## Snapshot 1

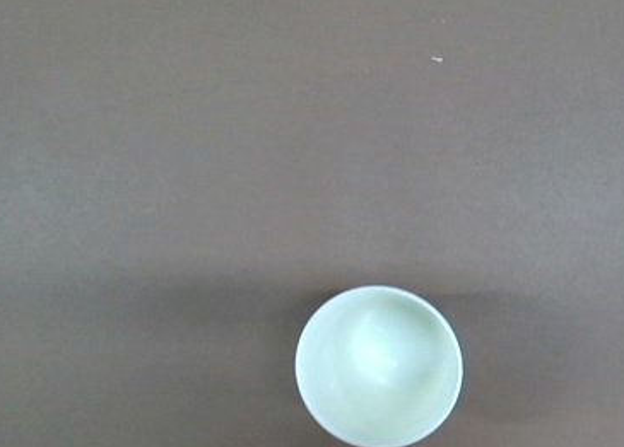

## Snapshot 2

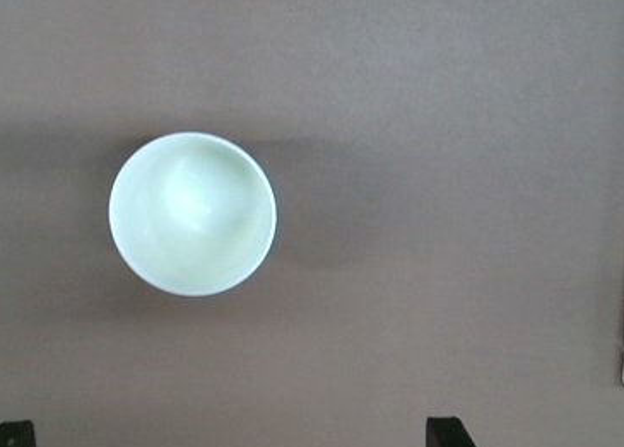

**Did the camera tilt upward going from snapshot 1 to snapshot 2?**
No.

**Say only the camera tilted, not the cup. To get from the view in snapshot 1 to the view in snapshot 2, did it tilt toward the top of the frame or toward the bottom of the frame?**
Toward the bottom of the frame.

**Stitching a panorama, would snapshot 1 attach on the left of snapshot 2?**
Yes.

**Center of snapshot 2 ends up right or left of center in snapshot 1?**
Right.

